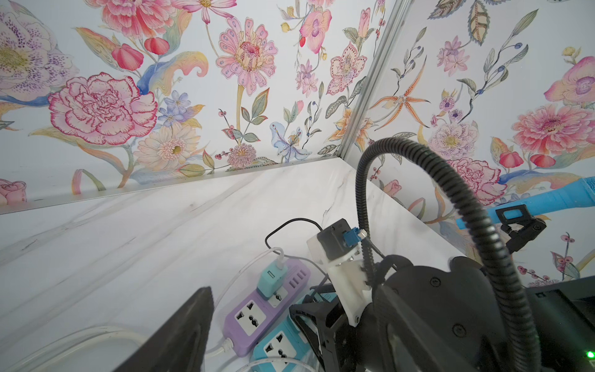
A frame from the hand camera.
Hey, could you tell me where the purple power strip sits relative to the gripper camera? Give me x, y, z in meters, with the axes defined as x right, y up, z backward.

(-0.046, -0.178, -0.306)

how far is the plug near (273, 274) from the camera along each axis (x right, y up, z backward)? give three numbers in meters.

(-0.031, -0.128, -0.307)

